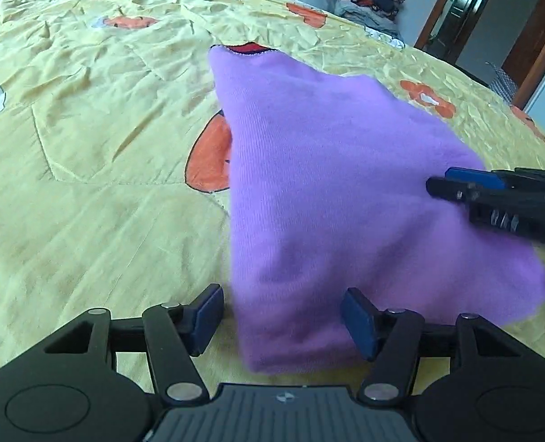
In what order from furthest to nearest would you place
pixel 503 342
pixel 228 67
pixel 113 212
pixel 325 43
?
1. pixel 325 43
2. pixel 228 67
3. pixel 113 212
4. pixel 503 342

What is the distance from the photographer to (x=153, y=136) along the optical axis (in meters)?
0.225

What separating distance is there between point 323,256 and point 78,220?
0.440ft

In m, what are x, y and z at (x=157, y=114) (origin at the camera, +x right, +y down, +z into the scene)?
(-0.090, -0.083, 0.242)

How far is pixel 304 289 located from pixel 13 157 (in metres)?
0.209

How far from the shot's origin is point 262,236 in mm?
155

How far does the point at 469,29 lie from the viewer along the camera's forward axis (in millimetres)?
3005

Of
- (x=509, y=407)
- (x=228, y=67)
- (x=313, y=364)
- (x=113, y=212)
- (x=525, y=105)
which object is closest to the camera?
(x=509, y=407)

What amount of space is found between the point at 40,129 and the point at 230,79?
156 mm

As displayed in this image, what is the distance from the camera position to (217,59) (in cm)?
27.9

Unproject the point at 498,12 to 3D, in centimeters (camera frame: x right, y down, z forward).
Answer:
(257.2, -240.6, 262.8)

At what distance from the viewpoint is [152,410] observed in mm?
55

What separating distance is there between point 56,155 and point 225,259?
0.451 feet

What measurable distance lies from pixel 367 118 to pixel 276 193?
0.445 feet

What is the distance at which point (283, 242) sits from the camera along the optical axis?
0.153m

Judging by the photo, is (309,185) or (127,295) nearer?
(127,295)

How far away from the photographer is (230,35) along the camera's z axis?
1.269 ft

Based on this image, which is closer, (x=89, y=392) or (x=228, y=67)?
(x=89, y=392)

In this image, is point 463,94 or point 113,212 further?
point 463,94

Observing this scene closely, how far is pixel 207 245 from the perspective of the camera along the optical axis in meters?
0.180

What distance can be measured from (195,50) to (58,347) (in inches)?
13.48

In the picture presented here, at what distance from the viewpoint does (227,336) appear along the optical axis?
14.5 cm

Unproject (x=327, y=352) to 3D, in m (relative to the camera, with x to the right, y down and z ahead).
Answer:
(0.024, 0.059, 0.140)
